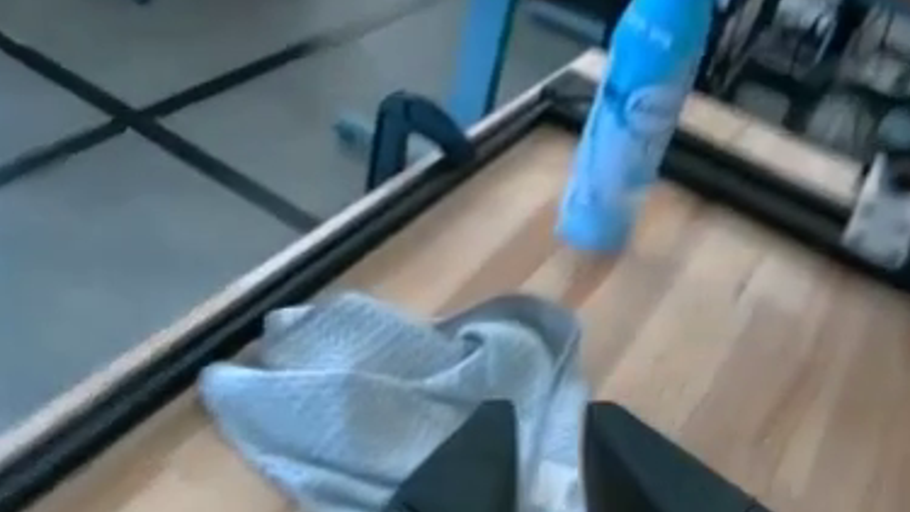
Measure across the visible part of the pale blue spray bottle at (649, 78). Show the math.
Real span ≈ 5.4 cm
Edge pixels: (609, 63), (686, 93)
Apparent span = √((686 - 609)² + (93 - 63)²) = 83 px
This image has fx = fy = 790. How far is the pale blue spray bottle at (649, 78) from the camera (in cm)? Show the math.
Depth = focal length · real span / apparent span = 790 · 5.4 / 83 = 51.4 cm
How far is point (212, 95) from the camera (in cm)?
227.2
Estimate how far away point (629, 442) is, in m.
0.089
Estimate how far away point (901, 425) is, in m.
0.536
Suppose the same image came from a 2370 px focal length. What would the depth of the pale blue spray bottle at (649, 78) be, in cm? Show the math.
Depth = focal length · real span / apparent span = 2370 · 5.4 / 83 = 154.2 cm
